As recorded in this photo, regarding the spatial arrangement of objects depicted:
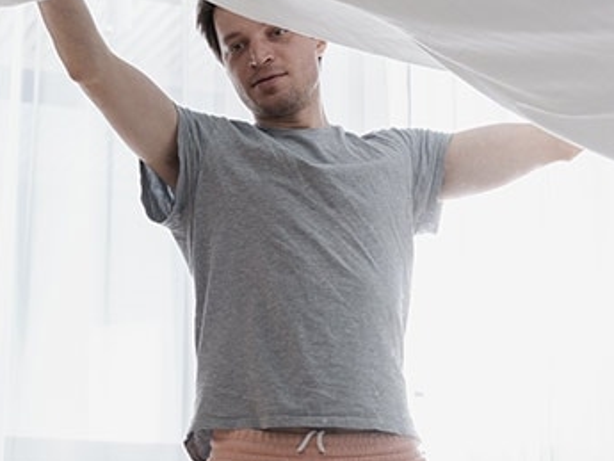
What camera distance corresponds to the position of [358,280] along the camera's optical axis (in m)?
2.02

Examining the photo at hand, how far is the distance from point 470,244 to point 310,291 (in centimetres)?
158

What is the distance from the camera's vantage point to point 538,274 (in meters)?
3.56

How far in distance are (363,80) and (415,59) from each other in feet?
5.50

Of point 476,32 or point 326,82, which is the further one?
point 326,82

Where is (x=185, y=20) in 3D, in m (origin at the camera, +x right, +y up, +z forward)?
(-0.27, 0.47, 3.35)

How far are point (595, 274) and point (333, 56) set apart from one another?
830 millimetres

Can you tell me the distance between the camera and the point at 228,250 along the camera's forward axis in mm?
2027

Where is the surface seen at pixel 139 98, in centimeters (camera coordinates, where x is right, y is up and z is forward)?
(-22, 18, 201)

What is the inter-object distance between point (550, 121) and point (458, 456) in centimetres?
198

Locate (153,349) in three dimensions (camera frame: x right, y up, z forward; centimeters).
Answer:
(-33, -26, 319)

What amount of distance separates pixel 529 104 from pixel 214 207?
642 mm

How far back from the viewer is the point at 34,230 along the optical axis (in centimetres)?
314

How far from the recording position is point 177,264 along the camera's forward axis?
10.6 feet

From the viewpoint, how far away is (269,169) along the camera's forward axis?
2.06 meters

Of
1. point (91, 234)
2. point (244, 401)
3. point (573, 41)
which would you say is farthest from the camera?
point (91, 234)

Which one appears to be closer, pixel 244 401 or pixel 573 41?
pixel 573 41

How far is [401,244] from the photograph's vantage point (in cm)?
212

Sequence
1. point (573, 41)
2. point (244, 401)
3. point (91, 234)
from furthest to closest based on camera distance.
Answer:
1. point (91, 234)
2. point (244, 401)
3. point (573, 41)

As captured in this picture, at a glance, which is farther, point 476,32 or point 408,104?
point 408,104

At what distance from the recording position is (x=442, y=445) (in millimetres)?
3397

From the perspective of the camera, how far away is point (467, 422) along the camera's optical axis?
342 centimetres

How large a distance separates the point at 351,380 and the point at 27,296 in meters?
1.34
